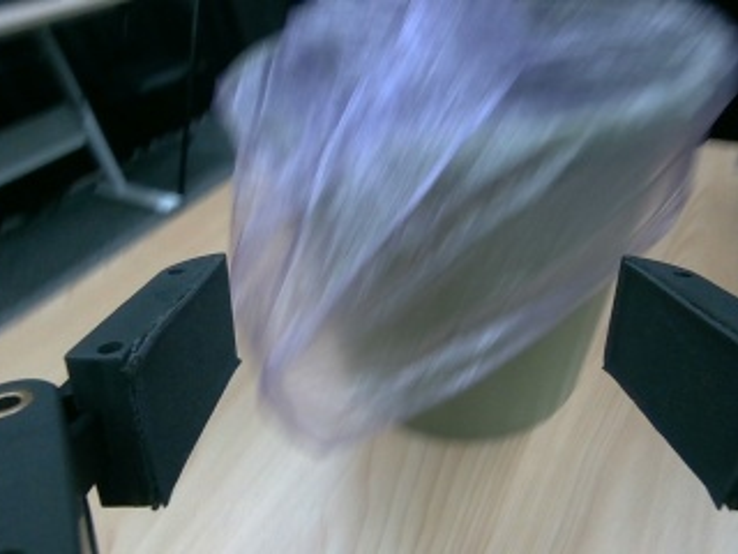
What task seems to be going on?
Handling a bag at a bin
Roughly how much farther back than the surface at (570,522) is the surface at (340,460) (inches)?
1.8 inches
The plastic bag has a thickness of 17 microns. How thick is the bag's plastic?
17 microns
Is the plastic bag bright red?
No, the bag is a translucent pale purple.
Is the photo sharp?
No, the bag and bin look blurry
